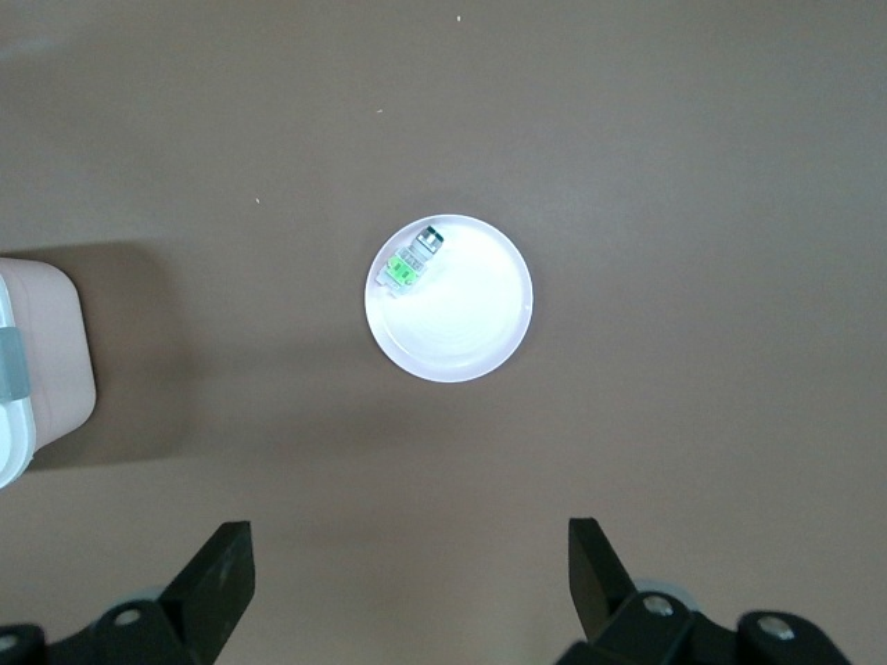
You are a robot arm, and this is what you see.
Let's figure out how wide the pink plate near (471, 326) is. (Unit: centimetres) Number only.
18.5

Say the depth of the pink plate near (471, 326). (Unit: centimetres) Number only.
60.3

